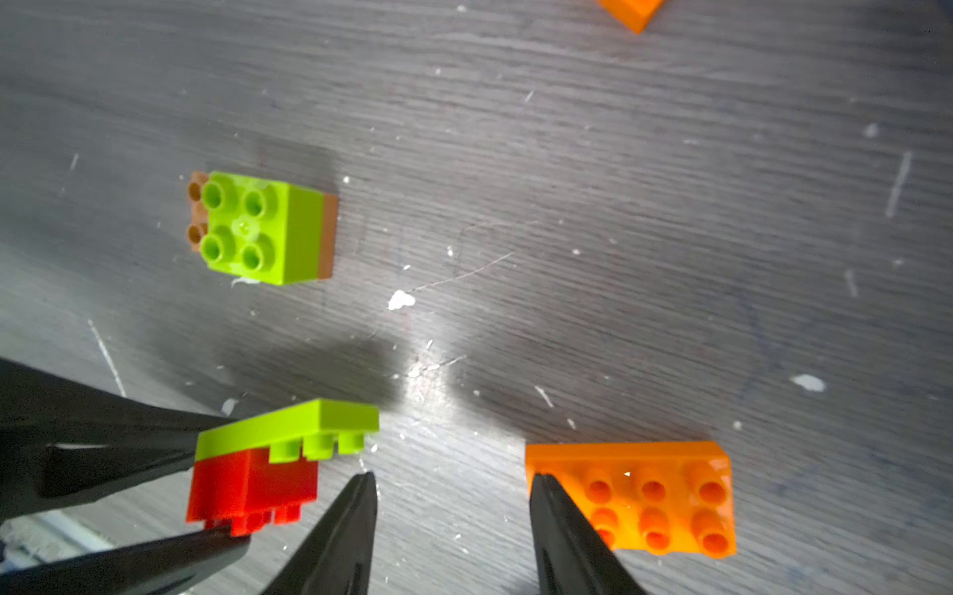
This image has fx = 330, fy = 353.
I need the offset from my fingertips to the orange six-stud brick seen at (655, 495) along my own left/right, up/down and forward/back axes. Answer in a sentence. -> Move the gripper 2.4 inches right, 0.5 inches down and 0.3 inches forward.
